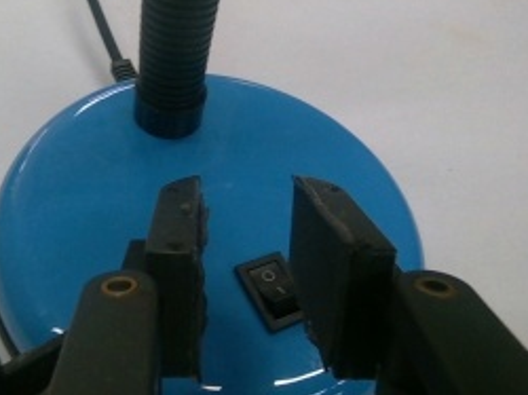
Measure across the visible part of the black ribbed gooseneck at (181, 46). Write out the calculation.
Actual span ≈ 2.0 cm
Endpoints: (139, 43), (207, 48)
Apparent span = √((207 - 139)² + (48 - 43)²) = 68 px
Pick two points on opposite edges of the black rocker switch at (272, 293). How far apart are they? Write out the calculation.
Actual span ≈ 1.9 cm
Endpoints: (258, 259), (286, 325)
Apparent span = √((286 - 258)² + (325 - 259)²) = 72 px
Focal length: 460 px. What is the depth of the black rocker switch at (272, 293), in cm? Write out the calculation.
Depth = focal length × actual span / apparent span = 460 × 1.9 / 72 = 12.1 cm
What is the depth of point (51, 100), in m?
0.197
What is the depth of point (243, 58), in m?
0.234
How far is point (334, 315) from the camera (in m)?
0.077
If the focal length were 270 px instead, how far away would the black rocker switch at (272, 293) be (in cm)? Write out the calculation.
Depth = focal length × actual span / apparent span = 270 × 1.9 / 72 = 7.1 cm
